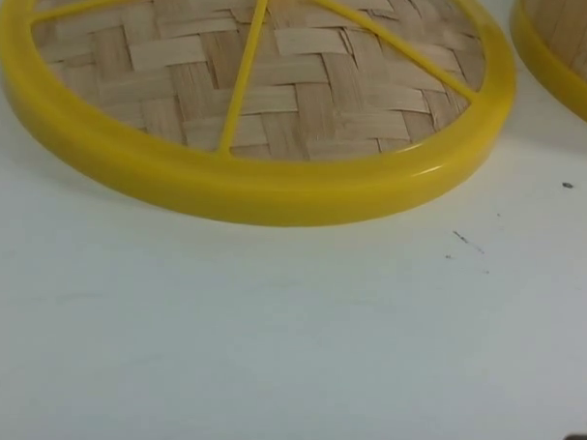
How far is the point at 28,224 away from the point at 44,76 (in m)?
0.063

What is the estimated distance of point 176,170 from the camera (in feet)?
0.990

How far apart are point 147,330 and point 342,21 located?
0.524 feet

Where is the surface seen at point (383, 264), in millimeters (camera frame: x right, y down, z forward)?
(32, 16, 306)

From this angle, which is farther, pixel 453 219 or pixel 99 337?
pixel 453 219

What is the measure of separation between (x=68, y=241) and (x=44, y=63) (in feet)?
0.260

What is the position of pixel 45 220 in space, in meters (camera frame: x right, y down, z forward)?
(-0.085, 0.000, 0.300)

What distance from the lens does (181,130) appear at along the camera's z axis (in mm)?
312

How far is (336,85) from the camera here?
33.5 centimetres

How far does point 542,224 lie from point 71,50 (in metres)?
0.192

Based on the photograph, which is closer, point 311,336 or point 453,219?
point 311,336

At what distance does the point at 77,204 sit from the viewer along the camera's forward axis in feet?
1.011

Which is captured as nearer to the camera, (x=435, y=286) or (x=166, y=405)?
(x=166, y=405)

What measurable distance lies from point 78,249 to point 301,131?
0.295ft

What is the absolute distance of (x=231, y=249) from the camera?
0.302 metres

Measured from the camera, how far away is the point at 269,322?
0.278 meters

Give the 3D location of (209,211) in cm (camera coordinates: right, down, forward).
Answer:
(-3.0, -0.3, 30.8)

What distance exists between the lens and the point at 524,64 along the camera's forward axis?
42.4 cm

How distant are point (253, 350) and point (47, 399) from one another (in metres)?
0.063

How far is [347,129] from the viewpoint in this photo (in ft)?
1.064

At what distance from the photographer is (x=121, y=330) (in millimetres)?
267
